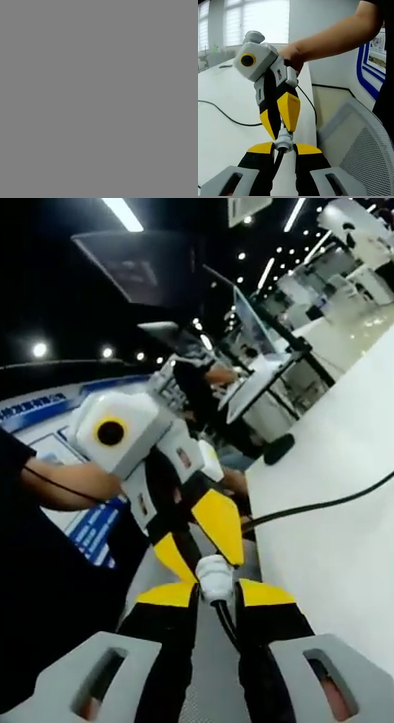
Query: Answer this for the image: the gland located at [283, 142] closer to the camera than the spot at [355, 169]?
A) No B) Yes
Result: B
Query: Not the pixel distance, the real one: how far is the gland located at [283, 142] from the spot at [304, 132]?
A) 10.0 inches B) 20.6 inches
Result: A
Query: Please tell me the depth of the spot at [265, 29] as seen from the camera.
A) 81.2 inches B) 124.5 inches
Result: A
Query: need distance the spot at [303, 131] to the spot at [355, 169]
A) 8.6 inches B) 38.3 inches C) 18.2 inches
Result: A
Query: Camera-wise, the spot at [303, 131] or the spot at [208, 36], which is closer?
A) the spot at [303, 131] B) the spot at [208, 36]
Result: A
